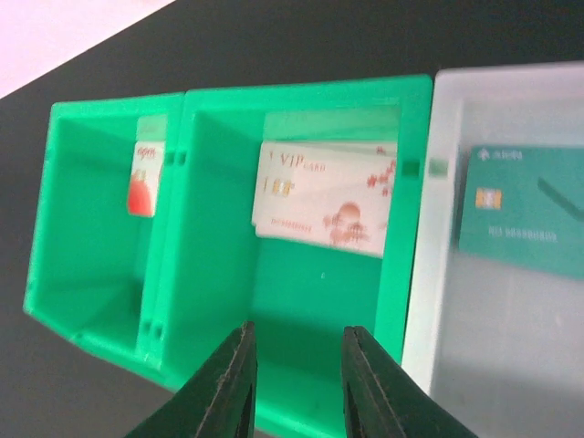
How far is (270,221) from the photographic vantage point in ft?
0.727

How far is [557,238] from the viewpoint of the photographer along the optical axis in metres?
0.157

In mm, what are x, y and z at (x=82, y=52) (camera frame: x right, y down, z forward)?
(-213, -174, 366)

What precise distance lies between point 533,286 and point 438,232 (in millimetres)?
86

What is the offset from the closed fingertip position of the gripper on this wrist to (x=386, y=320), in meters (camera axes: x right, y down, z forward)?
(0.033, 0.004, 0.035)

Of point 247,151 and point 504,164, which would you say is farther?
point 247,151

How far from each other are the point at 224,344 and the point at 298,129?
5.24 inches

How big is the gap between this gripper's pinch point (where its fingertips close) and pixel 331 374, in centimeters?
13.6

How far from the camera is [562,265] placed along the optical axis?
0.155 m

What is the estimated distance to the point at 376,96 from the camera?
138mm

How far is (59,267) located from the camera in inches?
9.67

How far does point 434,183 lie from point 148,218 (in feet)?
0.782

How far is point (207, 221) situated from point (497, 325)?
15.8cm

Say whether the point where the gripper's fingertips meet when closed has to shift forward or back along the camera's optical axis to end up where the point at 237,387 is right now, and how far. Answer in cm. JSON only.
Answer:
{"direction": "back", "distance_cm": 2.0}

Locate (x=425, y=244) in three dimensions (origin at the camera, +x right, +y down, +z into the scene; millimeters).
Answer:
(49, 8, 126)

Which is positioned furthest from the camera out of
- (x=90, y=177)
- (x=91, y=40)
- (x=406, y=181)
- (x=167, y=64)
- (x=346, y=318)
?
(x=91, y=40)

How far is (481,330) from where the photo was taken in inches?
7.10

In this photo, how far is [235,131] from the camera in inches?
8.11

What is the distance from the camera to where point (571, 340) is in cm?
16.4

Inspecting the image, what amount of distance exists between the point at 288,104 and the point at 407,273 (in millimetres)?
86

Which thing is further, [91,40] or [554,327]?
[91,40]

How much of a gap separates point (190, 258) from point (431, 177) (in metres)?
0.123

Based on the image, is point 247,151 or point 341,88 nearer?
point 341,88

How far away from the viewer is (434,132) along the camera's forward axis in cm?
12.7

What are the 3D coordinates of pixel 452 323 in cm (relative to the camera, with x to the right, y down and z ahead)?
(8.6, 5.4, 18.7)

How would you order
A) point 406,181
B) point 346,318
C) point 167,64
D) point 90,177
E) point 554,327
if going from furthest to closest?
1. point 167,64
2. point 90,177
3. point 346,318
4. point 554,327
5. point 406,181

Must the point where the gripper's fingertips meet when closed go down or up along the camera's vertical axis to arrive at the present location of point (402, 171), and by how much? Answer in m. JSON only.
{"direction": "up", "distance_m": 0.051}
